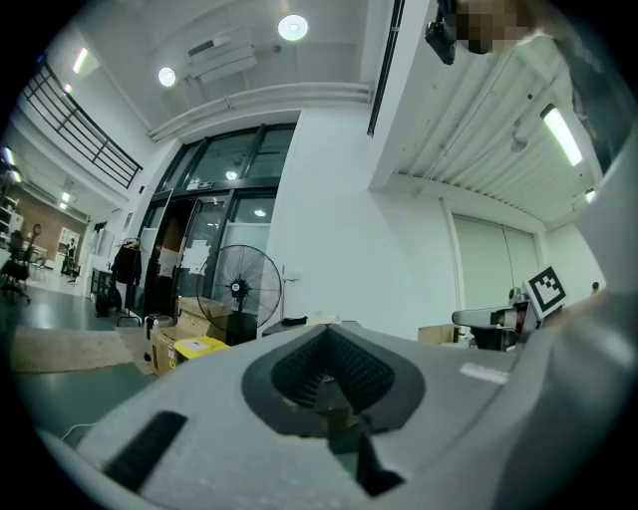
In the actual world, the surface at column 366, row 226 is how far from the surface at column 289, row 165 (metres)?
1.36 metres
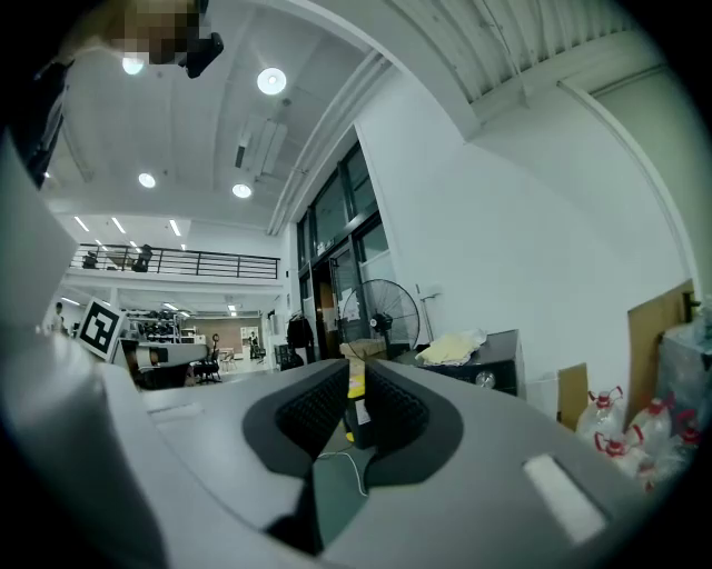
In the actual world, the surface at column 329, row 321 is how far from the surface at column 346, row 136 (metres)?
3.85 metres
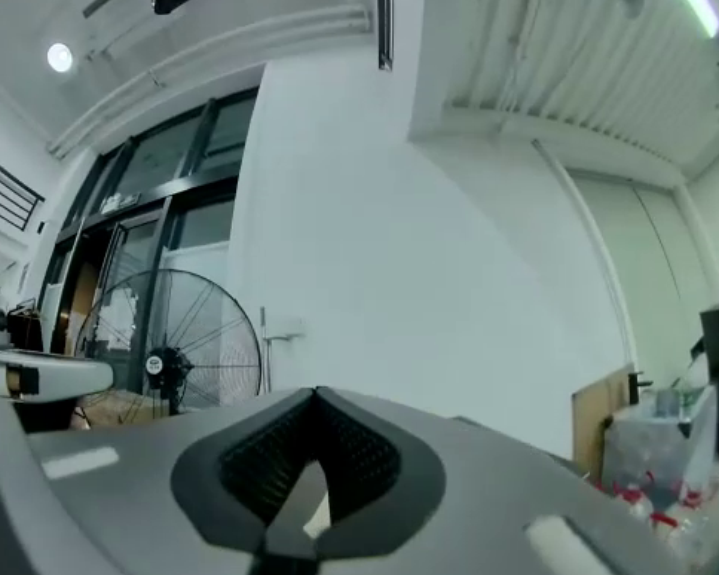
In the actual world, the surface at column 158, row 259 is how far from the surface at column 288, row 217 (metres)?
1.27 metres
